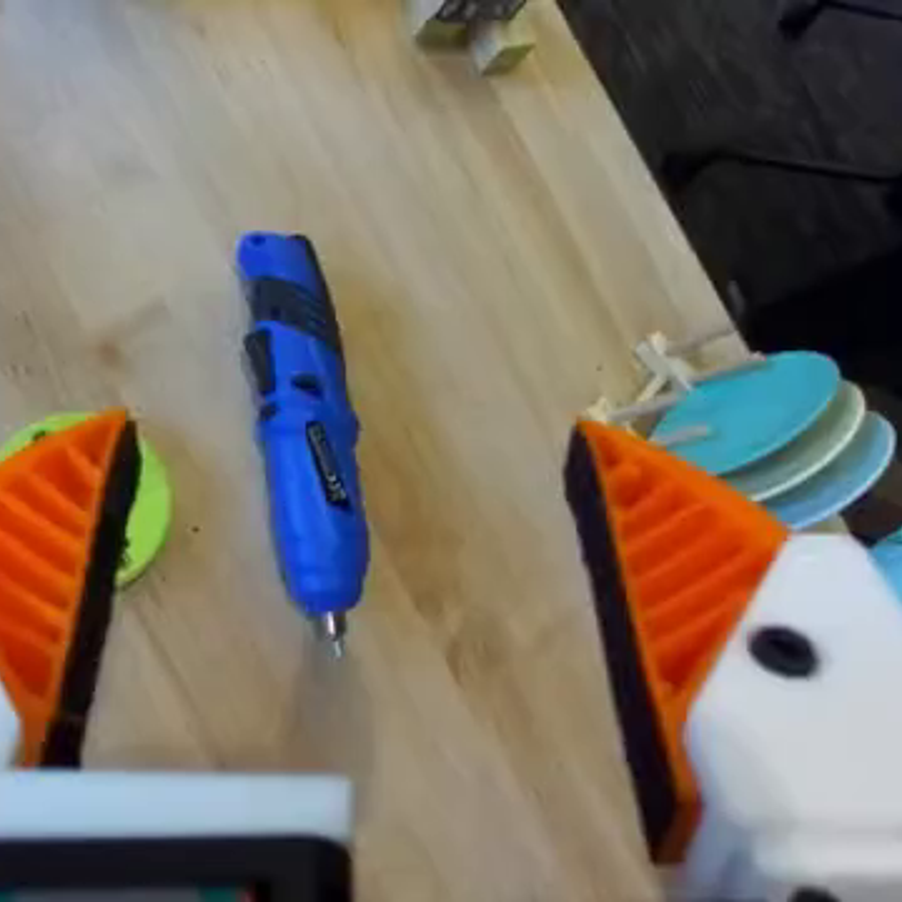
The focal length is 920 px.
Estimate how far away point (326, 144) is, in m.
0.56
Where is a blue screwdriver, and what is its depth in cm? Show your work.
Location: (294, 412)
Edges: (276, 234), (337, 617)
Size in pixels = √((337 − 276)² + (617 − 234)²) = 388 px
True size ≈ 20.6 cm
Depth = focal length × true size ÷ size in pixels = 920 × 20.6 ÷ 388 = 48.8 cm
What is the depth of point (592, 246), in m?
0.61
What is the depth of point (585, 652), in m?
0.54
